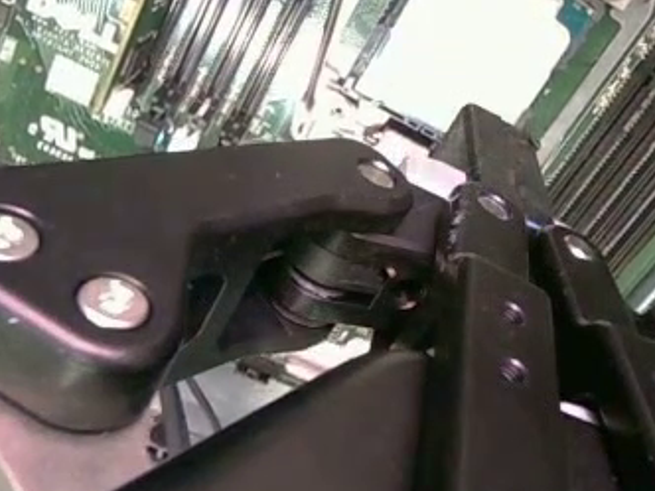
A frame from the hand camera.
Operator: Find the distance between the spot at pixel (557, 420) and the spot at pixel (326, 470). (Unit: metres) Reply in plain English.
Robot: Looks like 0.024 m.
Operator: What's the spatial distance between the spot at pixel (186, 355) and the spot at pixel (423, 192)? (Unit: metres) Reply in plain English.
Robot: My estimate is 0.048 m.
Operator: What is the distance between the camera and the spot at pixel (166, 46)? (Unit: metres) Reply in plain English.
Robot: The depth is 0.224 m.
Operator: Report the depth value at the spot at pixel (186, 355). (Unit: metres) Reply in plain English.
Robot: 0.099 m, roughly.
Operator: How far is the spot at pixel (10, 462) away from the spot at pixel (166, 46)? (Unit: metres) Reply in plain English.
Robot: approx 0.174 m
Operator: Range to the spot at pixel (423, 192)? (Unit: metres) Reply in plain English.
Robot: Depth: 0.126 m.
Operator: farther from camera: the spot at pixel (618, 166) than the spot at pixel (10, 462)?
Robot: yep
